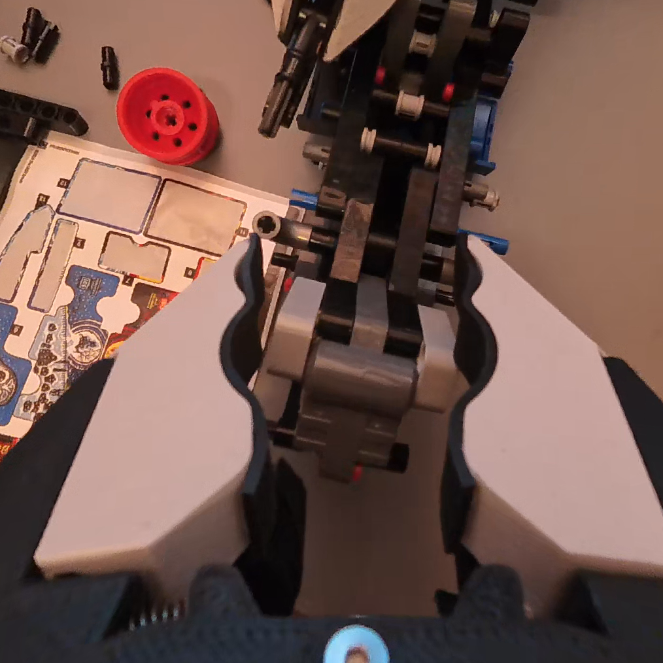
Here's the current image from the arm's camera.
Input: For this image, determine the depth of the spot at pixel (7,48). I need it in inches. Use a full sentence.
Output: The distance from the camera to the spot at pixel (7,48) is 7.8 inches.
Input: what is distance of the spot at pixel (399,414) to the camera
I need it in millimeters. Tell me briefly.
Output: The depth of the spot at pixel (399,414) is 116 millimeters.
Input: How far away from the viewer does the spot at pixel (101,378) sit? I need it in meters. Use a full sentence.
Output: The z-distance from the camera to the spot at pixel (101,378) is 0.090 meters.
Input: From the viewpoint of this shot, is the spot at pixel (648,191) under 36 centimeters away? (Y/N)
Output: Y.
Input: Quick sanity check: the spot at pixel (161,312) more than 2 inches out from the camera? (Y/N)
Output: Y.
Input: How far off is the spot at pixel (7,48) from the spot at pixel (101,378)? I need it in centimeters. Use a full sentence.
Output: A string stretched from the spot at pixel (101,378) to the spot at pixel (7,48) would measure 17.9 centimeters.
